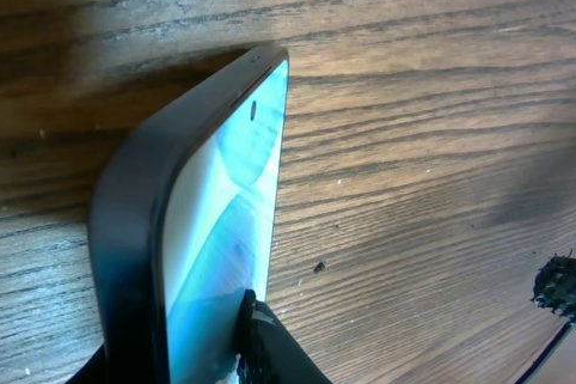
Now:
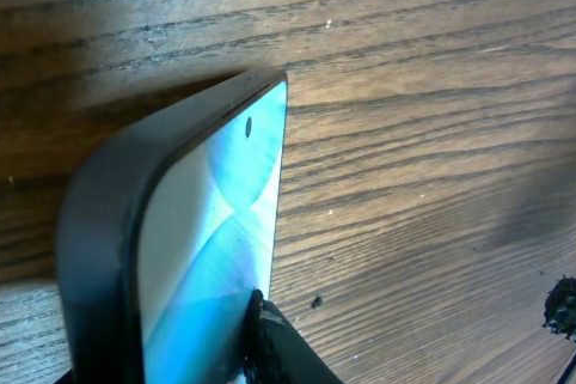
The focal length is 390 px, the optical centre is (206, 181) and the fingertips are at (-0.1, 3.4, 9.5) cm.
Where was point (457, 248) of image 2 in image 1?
[456, 223]
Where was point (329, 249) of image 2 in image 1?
[335, 217]
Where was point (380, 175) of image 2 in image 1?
[390, 148]
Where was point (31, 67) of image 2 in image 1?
[65, 24]
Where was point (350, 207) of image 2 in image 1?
[358, 178]
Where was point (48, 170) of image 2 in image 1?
[77, 126]
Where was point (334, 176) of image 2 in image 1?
[345, 147]
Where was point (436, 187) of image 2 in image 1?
[442, 163]
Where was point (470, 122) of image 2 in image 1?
[481, 101]
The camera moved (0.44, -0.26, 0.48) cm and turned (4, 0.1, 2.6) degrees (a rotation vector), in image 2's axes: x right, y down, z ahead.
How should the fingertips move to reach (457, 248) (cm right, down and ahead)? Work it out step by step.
Same point in image 1: (456, 223)
Lens distortion: small
With the camera's turn undone = (456, 223) rotated by (-4, -0.1, -2.6) degrees = (460, 239)
Parallax in y = 239 − 248 = -9 px, too small to triangulate
Depth by eye ≈ 15.9 cm
Right of the camera = (x − centre x) × depth ÷ focal length = (457 − 206) × 15.9 ÷ 390 = 10.2 cm
Down from the camera = (y − centre y) × depth ÷ focal length = (248 − 181) × 15.9 ÷ 390 = 2.7 cm
Offset = (right, down, depth) − fingertips = (10.2, 2.7, 15.9) − (-0.1, 3.4, 9.5) = (10.3, -0.7, 6.4) cm
Between the fingers? no
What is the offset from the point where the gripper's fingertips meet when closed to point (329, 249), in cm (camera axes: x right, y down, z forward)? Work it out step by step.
Same point in image 1: (335, 217)
Lens distortion: small
With the camera's turn undone = (335, 217) rotated by (-4, -0.1, -2.6) degrees = (337, 239)
Parallax in y = 239 − 249 = -10 px
Pixels from centre = 239 − 181 = 58 px
Depth = (focal length × move down − pixels from centre × move ahead) ÷ parallax = (390 × (-0.26) − 58 × 0.48) ÷ (-10) = (-101.4 − 27.84) ÷ (-10) = -129.24 ÷ (-10) = 12.9 cm
Right of the camera = (x − centre x) × depth ÷ focal length = (329 − 206) × 12.9 ÷ 390 = 4.1 cm
Down from the camera = (y − centre y) × depth ÷ focal length = (249 − 181) × 12.9 ÷ 390 = 2.2 cm
Offset = (right, down, depth) − fingertips = (4.1, 2.2, 12.9) − (-0.1, 3.4, 9.5) = (4.2, -1.2, 3.4) cm
Between the fingers? no
